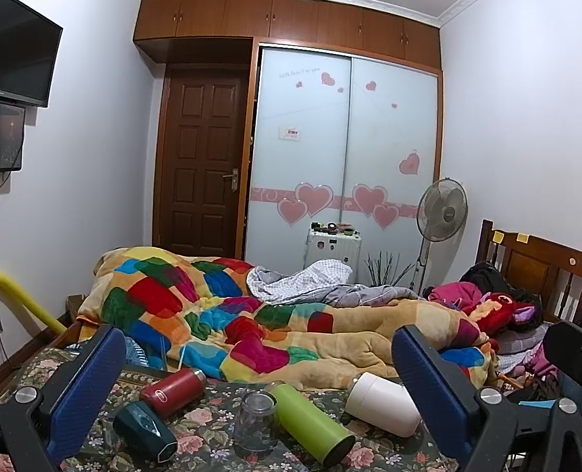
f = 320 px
which nearer the red bottle at x=175, y=389 or the dark teal cup at x=145, y=430: The dark teal cup
camera-to-surface at x=15, y=279 distance: 1080mm
the green bottle at x=311, y=423 depth estimate: 425mm
viewer distance to the white cup at x=386, y=404: 457mm
lens-to-red plush toy at x=503, y=310 distance: 1039mm
